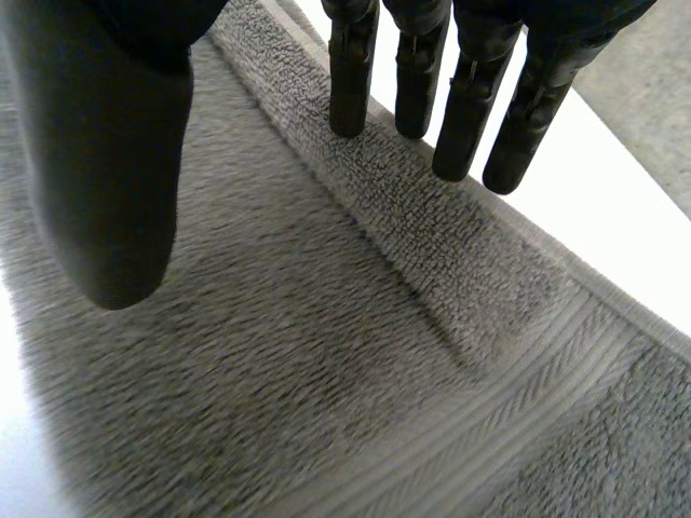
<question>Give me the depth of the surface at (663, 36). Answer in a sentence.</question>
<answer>The surface at (663, 36) has a depth from the camera of 45.4 cm.</answer>
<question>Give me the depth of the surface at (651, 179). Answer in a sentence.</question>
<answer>The surface at (651, 179) has a depth from the camera of 47.0 cm.</answer>
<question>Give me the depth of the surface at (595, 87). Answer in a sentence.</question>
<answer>The surface at (595, 87) has a depth from the camera of 51.2 cm.</answer>
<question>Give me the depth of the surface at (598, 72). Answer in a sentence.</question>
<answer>The surface at (598, 72) has a depth from the camera of 50.7 cm.</answer>
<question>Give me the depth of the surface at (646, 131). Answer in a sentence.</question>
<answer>The surface at (646, 131) has a depth from the camera of 47.9 cm.</answer>
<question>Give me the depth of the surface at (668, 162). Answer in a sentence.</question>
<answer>The surface at (668, 162) has a depth from the camera of 46.8 cm.</answer>
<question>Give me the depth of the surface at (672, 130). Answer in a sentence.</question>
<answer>The photo places the surface at (672, 130) at a depth of 46.0 cm.</answer>
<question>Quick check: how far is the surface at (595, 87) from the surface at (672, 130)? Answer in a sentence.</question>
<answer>Going straight from the surface at (595, 87) to the surface at (672, 130) covers 10.0 cm.</answer>
